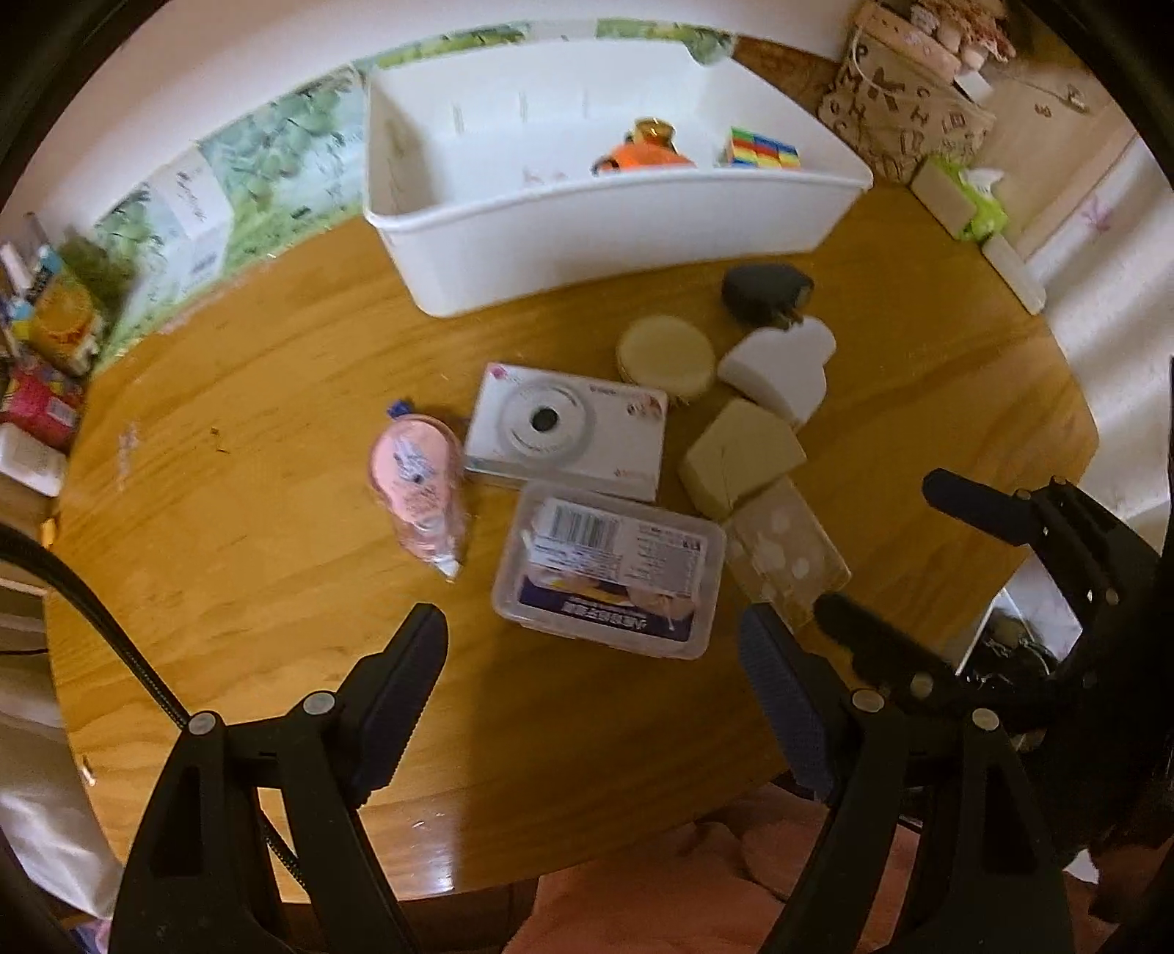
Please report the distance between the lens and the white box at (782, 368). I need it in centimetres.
22.0 centimetres

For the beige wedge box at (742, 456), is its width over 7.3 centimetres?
no

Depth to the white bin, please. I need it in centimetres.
20.0 centimetres

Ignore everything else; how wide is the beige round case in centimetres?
5.4 centimetres

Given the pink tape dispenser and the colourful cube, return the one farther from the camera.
the colourful cube

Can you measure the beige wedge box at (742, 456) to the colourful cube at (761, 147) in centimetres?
24.4 centimetres

